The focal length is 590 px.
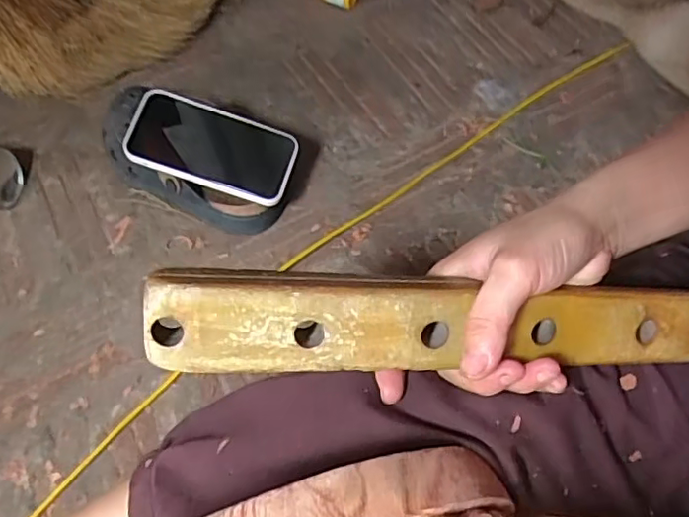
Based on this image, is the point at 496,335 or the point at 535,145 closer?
the point at 496,335

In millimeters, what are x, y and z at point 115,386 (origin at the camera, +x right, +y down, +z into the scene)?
(-202, 116, 536)

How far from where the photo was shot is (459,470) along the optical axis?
25.7 cm

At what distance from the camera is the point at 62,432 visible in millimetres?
518

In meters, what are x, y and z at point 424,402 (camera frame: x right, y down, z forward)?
(0.041, 0.072, 0.289)

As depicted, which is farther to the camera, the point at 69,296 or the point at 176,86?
the point at 176,86

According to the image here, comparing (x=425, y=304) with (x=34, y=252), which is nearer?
(x=425, y=304)

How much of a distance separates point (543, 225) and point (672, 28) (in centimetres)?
48.0

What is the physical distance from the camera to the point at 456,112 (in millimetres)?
668

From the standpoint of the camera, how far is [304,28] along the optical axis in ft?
2.486

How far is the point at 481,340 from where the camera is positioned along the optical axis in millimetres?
264

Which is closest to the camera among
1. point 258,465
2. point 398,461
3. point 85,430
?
point 398,461

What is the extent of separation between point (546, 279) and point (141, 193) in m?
0.484

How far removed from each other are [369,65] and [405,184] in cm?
17.5

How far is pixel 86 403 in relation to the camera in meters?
0.530

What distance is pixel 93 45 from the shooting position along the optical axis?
0.736m

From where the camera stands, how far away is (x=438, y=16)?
29.13 inches

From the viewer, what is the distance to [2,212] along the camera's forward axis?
25.61 inches

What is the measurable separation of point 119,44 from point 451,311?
24.68 inches

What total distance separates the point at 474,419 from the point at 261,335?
0.112m

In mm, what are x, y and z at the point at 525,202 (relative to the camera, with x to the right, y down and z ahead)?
(188, -56, 605)

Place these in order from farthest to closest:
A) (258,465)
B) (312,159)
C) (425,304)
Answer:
(312,159), (258,465), (425,304)

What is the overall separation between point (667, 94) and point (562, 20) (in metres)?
0.163
